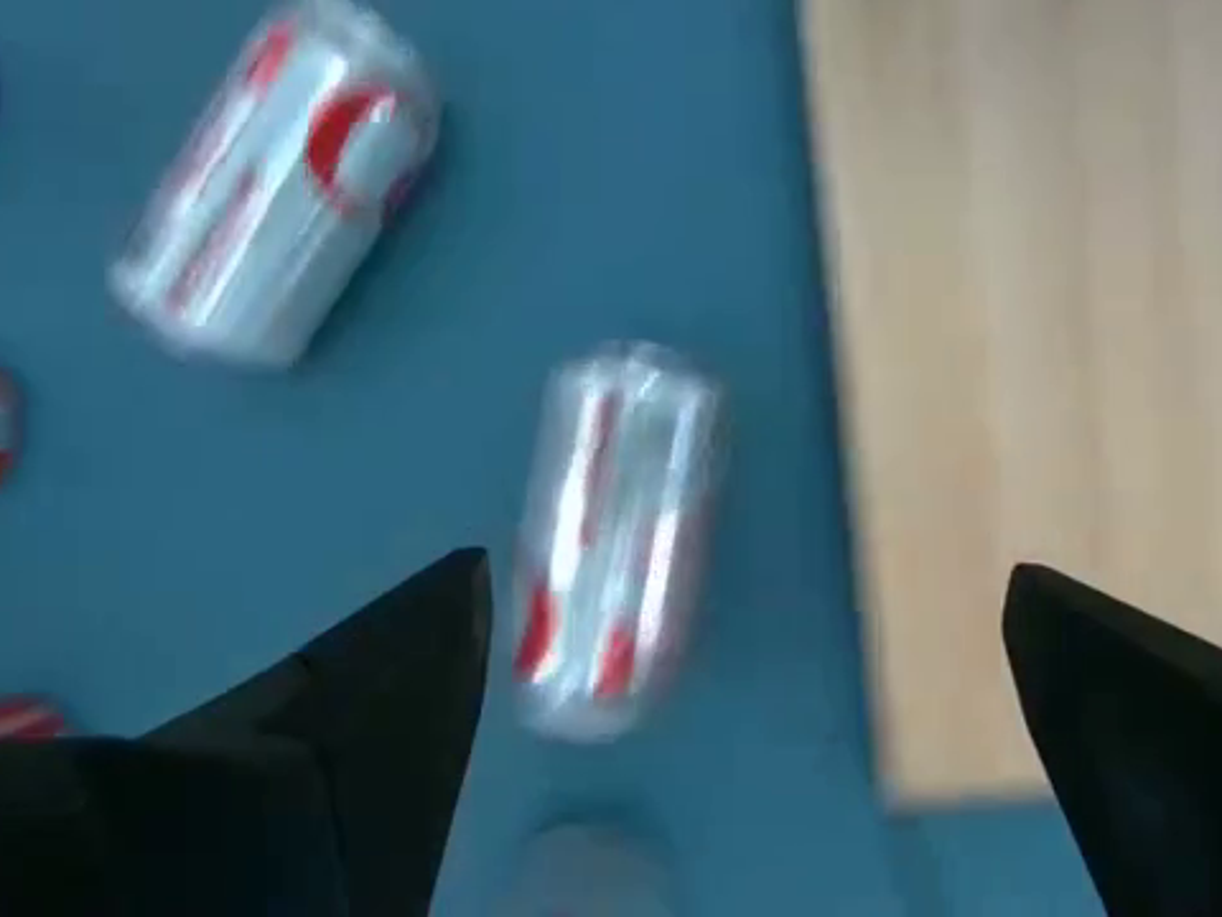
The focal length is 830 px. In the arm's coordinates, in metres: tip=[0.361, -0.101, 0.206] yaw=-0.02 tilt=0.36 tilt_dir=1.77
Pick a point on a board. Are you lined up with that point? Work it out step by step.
Board: pixel (1134, 357)
Going straight down, the gripper lands at: (748, 505)
Gap right in the image ≈ 0.121 m
Gap up in the image ≈ 0.050 m
Image right, in the arm's axes = (cos(yaw), sin(yaw)) = (cos(-0.02), sin(-0.02)) = (1.000, -0.020)
Image up, in the arm's axes = (-sin(yaw), cos(yaw)) = (0.020, 1.000)
Move = gap right × image right + gap up × image up = 0.121 × (1.000, -0.020) + 0.050 × (0.020, 1.000) = (0.122, 0.048) m
New position = tip + move = (0.361, -0.101) + (0.122, 0.048) = (0.483, -0.053) m
Distance to move = √(0.122² + 0.048²) = 0.131 m
Lined up (within 0.02 m)? 0.131 ≥ 0.02, so no
